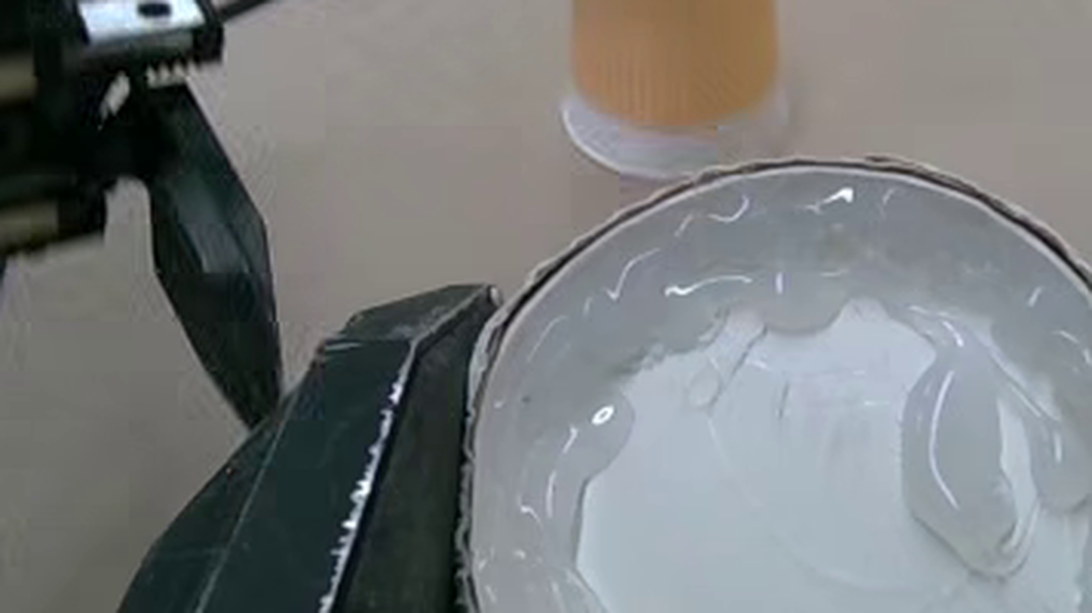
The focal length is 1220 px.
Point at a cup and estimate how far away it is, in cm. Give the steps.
Position in the image: (673, 59)
Edges: (575, 9), (774, 9)
Size in pixels = 774 - 575 = 199 px
Physical size ~ 6.1 cm
Distance from the camera = focal length * physical size / size in pixels = 1220 * 6.1 / 199 = 37.4 cm
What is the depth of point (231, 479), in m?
0.069
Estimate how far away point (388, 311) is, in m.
0.095
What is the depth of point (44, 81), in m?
0.199
